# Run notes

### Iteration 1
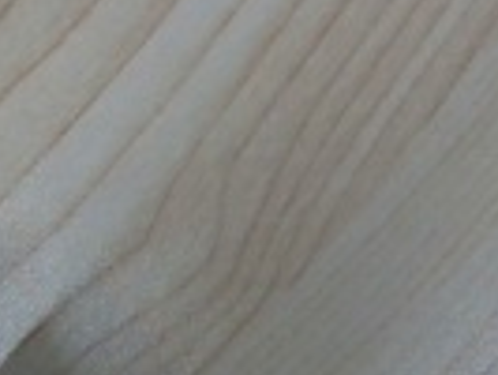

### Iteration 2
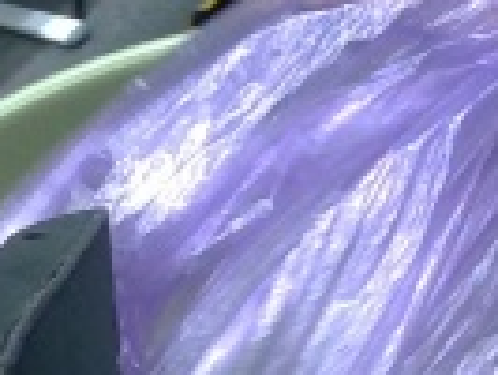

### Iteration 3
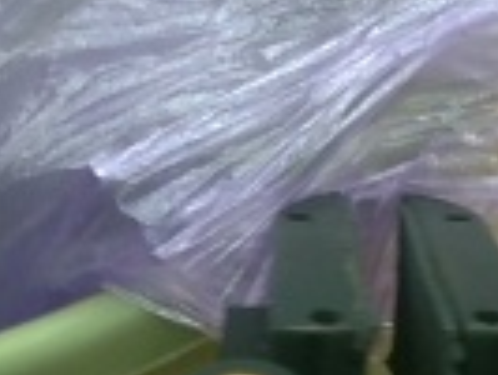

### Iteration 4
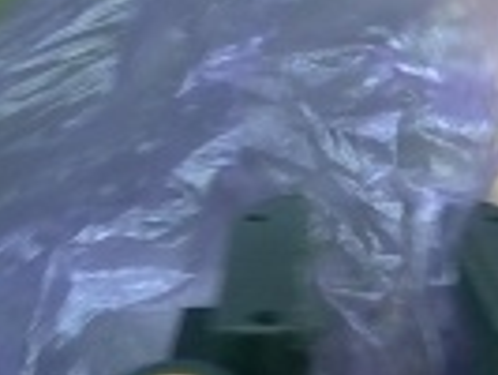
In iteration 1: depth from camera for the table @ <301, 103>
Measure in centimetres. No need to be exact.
11 cm or so.
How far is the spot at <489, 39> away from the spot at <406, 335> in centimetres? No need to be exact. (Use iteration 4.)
6 cm or so.
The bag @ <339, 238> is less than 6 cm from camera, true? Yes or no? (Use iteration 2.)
No.
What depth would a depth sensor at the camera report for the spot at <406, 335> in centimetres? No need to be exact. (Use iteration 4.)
The spot at <406, 335> sits about 10 cm away.
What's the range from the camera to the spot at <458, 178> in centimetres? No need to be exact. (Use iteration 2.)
It's 10 cm away.
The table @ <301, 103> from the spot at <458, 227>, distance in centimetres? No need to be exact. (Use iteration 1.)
approx 3 cm
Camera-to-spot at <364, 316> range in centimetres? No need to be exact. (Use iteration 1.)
10 cm.
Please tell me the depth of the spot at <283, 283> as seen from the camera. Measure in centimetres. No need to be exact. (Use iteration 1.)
It's about 10 cm away.
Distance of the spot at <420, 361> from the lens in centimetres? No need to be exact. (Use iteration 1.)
It's about 10 cm away.
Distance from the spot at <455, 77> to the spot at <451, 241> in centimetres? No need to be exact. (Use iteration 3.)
Straight line: 3 cm.
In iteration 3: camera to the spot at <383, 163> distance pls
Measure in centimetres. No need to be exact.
I'd say 11 cm.
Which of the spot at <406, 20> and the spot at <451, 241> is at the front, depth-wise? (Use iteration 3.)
I'd say the spot at <451, 241>.
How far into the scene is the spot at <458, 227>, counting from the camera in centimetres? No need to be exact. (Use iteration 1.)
The camera is 10 cm from the spot at <458, 227>.
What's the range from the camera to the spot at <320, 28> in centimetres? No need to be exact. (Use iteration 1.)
Close to 12 cm.
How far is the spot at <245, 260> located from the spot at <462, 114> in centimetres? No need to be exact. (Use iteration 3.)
Approximately 4 cm.
